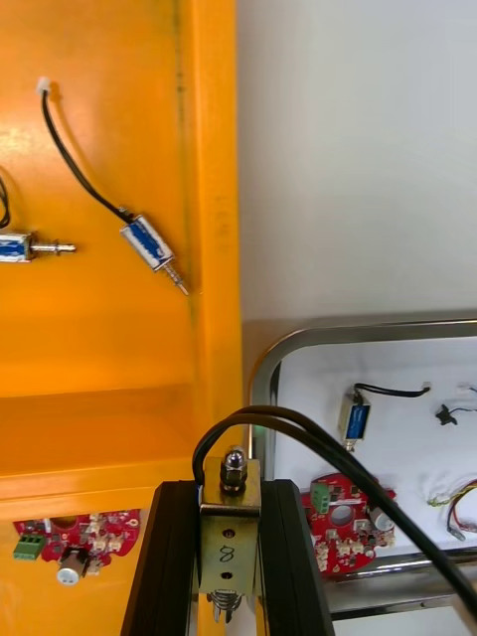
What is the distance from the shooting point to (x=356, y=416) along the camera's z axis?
26.5 centimetres

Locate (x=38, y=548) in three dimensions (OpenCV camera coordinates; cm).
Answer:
(-13.2, 16.6, 26.7)

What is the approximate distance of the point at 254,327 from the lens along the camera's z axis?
250 millimetres

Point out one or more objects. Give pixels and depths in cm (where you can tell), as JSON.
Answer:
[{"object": "bin", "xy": [100, 328], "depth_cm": 23.7}, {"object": "board", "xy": [332, 537], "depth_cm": 30.2}, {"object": "black cable", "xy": [289, 423]}, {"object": "tray", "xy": [297, 338], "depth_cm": 22.4}]

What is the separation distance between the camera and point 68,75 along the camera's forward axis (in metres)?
0.192

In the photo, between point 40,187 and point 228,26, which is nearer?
point 228,26

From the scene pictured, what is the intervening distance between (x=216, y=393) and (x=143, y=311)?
0.257 feet

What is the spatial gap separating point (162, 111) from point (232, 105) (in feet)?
0.235

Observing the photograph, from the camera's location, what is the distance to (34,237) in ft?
0.696

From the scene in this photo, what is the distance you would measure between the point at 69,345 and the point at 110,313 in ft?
0.109

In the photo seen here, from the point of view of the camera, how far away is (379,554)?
33.3 cm

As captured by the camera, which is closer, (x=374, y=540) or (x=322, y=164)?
(x=322, y=164)

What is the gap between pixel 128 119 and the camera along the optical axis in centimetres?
20.1

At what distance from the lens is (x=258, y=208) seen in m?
0.226

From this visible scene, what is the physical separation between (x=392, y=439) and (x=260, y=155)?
224 millimetres

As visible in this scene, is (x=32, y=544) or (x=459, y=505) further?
(x=459, y=505)

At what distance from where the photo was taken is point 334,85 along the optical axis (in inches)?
8.25

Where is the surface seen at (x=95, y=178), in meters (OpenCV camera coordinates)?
(-0.071, -0.070, 0.209)
